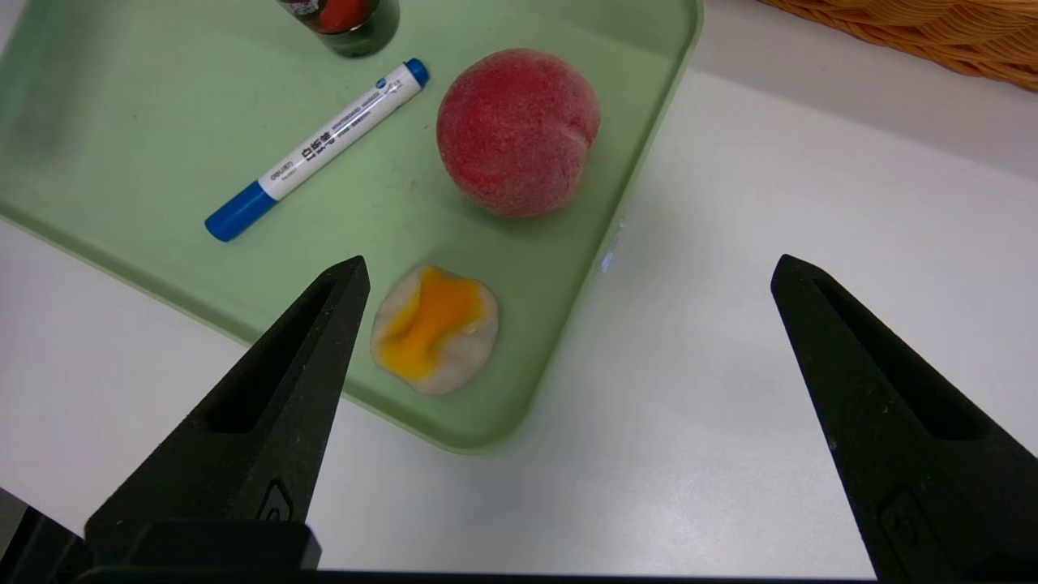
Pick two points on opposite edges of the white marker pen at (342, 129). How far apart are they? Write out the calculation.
True size ~ 14.5 cm
Endpoints: (211, 233), (423, 66)
Size in pixels = sqrt((423 - 211)**2 + (233 - 66)**2) = 270 px
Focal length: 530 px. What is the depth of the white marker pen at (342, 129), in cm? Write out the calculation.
Depth = focal length * true size / size in pixels = 530 * 14.5 / 270 = 28.5 cm
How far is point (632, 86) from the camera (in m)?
0.27
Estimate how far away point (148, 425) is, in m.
0.29
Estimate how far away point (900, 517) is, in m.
0.07
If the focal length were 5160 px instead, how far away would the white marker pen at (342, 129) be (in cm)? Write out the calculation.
Depth = focal length * true size / size in pixels = 5160 * 14.5 / 270 = 277.1 cm
